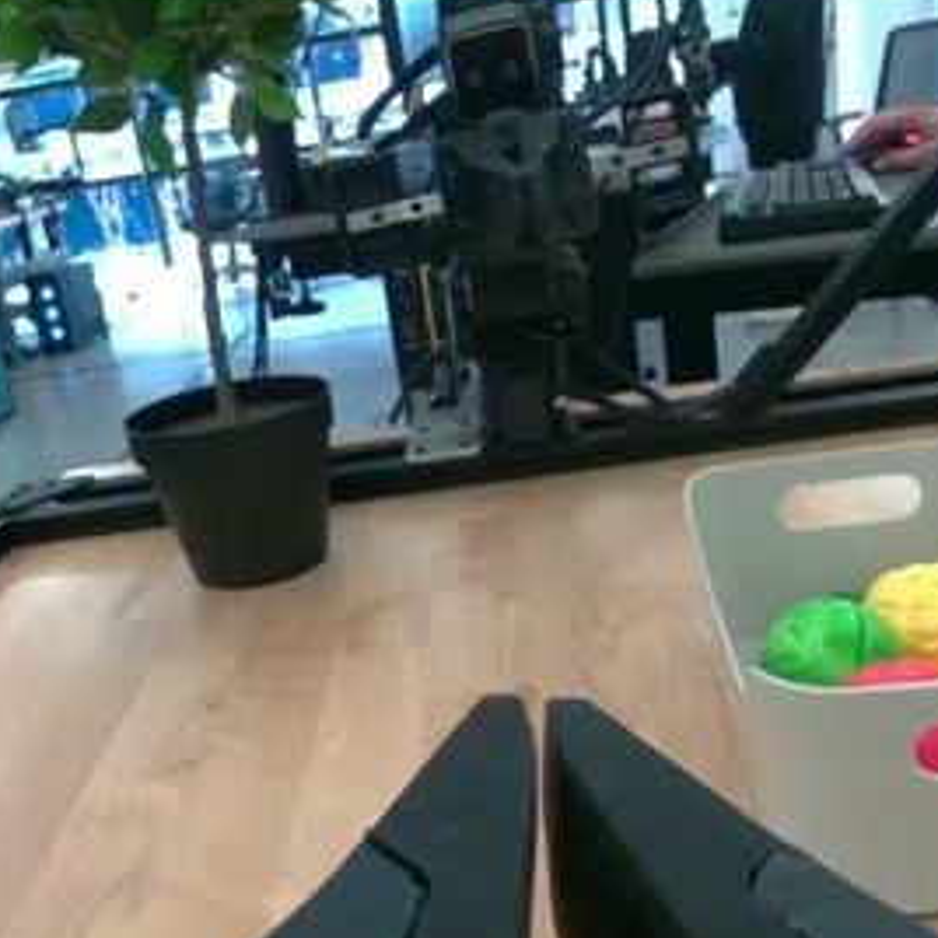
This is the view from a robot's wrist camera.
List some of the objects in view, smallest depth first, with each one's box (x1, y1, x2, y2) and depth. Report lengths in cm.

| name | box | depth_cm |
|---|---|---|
| green toy | [760, 598, 900, 686] | 40.2 |
| black keyboard | [721, 161, 886, 245] | 112.6 |
| black computer tower | [49, 262, 108, 350] | 524.3 |

